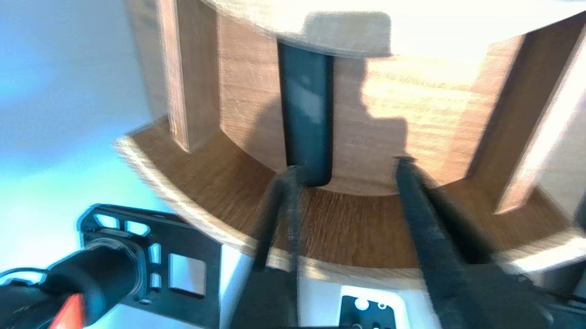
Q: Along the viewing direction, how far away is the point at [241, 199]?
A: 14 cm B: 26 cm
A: B
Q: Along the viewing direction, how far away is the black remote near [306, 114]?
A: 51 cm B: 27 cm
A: B
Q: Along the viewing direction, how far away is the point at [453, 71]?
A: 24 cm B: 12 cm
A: A
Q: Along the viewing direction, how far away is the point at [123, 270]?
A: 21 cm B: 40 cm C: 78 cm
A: B
